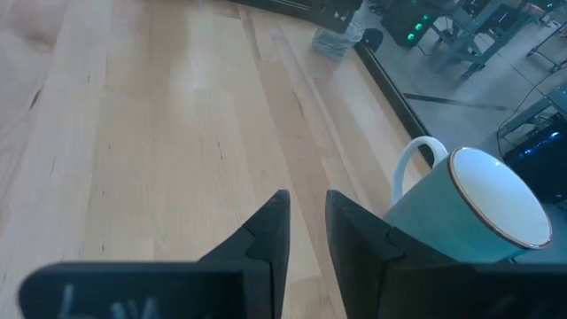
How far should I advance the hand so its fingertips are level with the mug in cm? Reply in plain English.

9.3 centimetres.

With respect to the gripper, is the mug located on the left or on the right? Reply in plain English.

I'm going with right.

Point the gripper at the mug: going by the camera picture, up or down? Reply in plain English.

Nudge it down.

